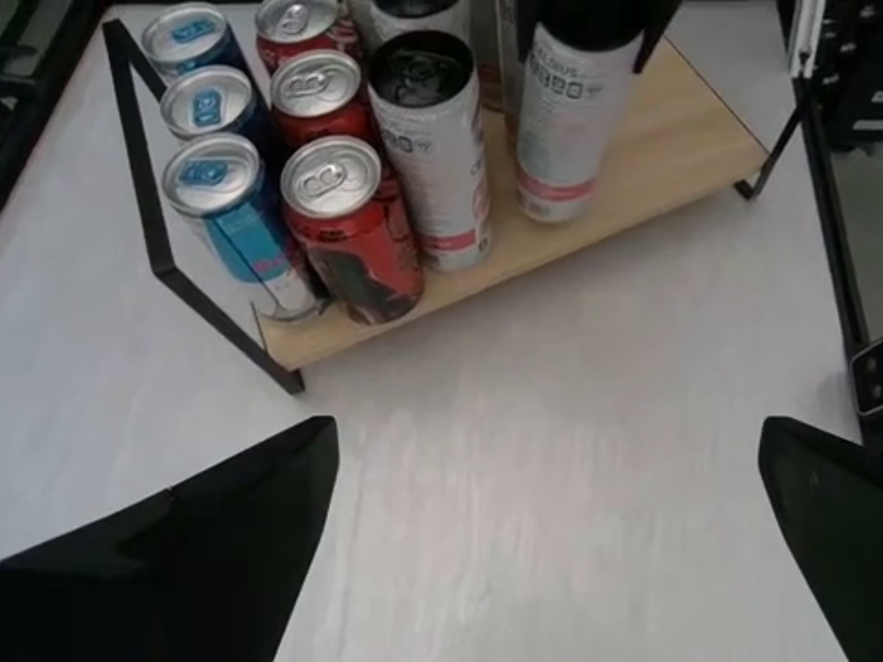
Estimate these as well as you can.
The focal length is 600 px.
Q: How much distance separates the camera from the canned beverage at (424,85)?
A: 29.5cm
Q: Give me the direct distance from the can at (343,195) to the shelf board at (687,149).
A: 28.5cm
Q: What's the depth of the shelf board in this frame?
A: 46.3cm
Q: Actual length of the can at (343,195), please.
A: 12.0cm
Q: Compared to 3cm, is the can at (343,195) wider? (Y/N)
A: Y
